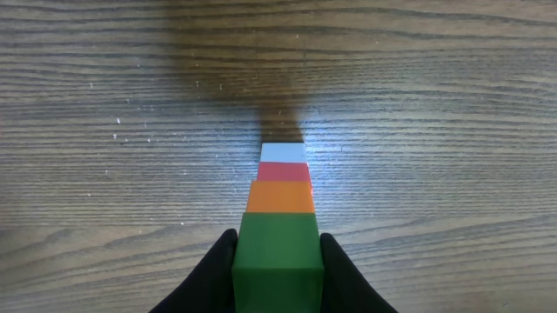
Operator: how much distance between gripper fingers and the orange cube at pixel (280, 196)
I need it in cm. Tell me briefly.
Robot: Close to 1.8 cm.
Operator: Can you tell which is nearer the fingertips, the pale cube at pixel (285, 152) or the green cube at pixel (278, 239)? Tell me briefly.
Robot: The answer is the green cube.
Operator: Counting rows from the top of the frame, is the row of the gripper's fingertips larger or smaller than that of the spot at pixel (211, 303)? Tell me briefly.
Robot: The row number is smaller for the gripper's fingertips.
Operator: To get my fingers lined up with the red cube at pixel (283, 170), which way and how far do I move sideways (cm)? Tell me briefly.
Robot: I'd say 0.2 cm right.
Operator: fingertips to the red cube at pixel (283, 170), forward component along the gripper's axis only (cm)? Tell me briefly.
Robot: About 4.1 cm along the axis.
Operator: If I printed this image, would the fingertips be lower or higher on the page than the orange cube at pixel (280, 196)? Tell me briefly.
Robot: The fingertips are lower in the image.
